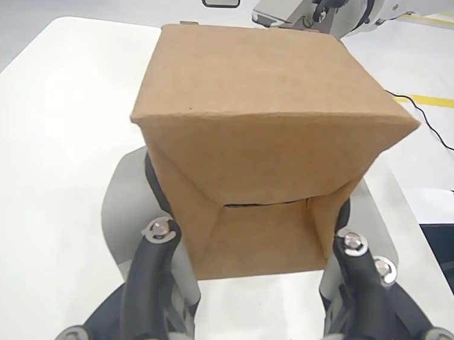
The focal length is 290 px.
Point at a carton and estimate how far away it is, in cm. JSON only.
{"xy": [256, 89], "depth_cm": 7.9}
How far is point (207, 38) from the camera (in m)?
0.104
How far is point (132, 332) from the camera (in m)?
0.063
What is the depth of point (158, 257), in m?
0.080
